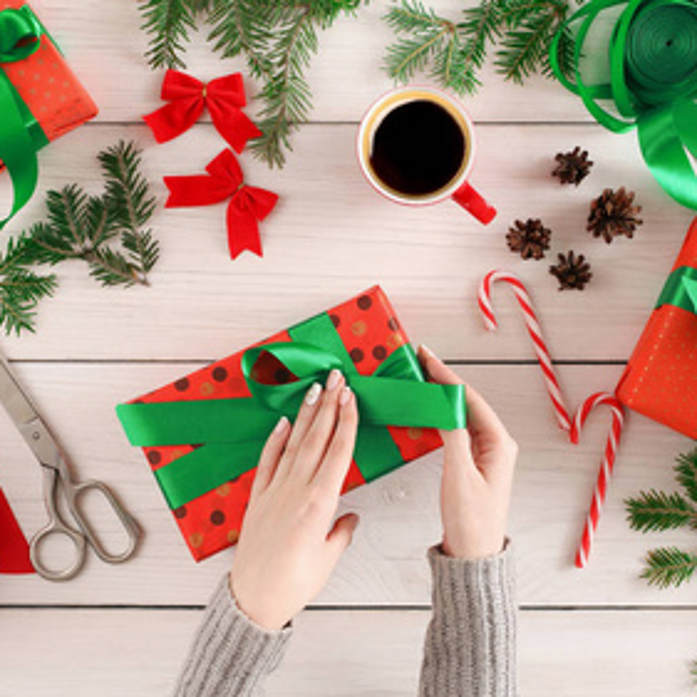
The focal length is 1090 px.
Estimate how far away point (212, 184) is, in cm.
73.4
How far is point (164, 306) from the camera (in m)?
0.750
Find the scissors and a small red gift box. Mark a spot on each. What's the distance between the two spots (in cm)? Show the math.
Scissors: pixel (45, 457), depth ≈ 73.9 cm
Small red gift box: pixel (226, 380), depth ≈ 68.8 cm
Offset in the image plane ≈ 14.0 cm
Depth offset = 73.9 − 68.8 = 5.1 cm
Total distance = √(offset in the image plane² + depth offset²) = √(14.0² + 5.1²) = 14.9 cm
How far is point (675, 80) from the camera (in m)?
0.722
